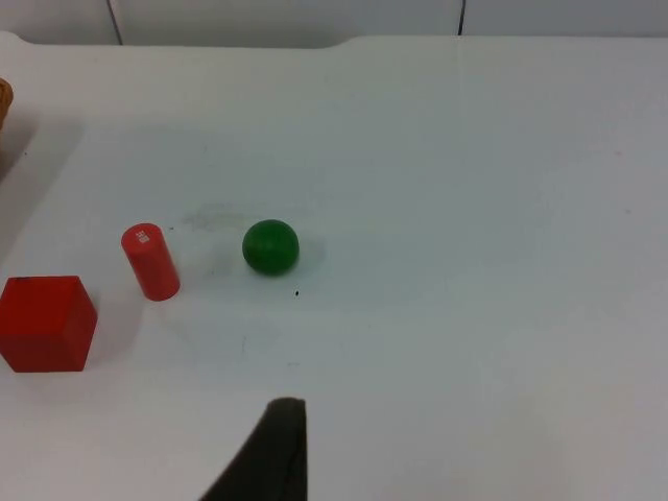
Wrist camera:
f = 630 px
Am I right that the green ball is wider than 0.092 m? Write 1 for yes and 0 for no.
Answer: 0
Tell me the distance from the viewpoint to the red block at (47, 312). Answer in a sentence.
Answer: The distance between the lens and the red block at (47, 312) is 0.425 m.
